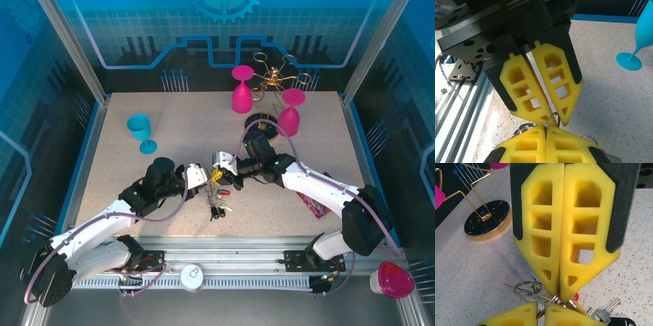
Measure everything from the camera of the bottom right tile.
how far forward along the gripper's pointing direction is the keys near <605, 311> relative to the finger tips Answer: 0.104 metres
wrist view, how much up or down to line the jaws with the keys near <605, 311>? Answer: down 0.113 metres
Figure out whether the keys near <605, 311> lies left or right of the hand. Answer: right
